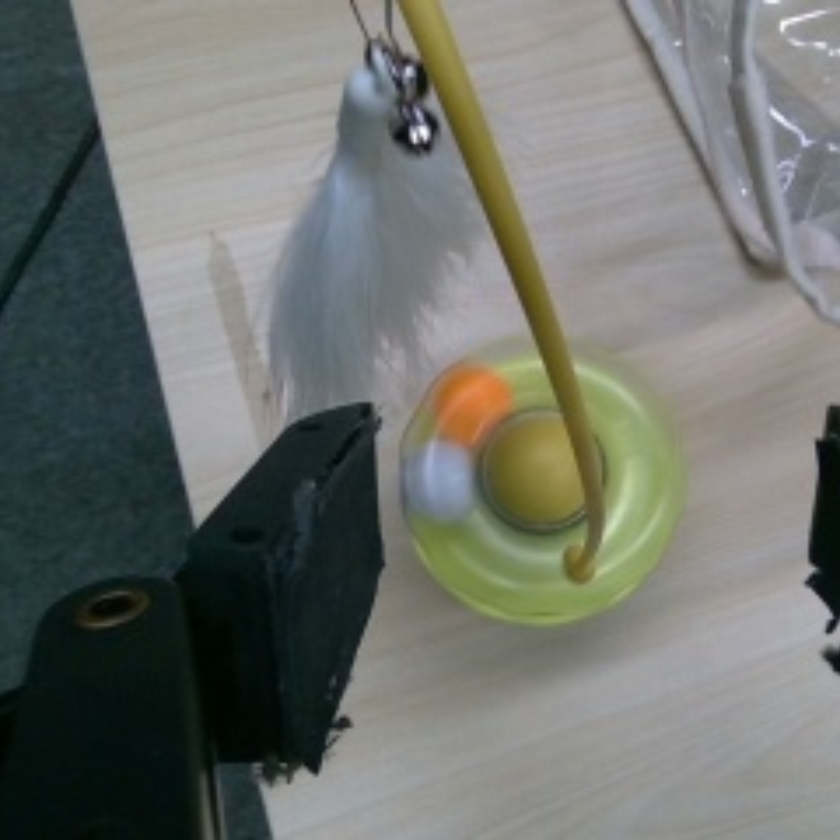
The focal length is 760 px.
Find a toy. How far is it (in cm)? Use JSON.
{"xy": [537, 484], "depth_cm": 21.7}
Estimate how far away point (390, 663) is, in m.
0.260
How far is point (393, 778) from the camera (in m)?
0.252
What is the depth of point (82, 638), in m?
0.064
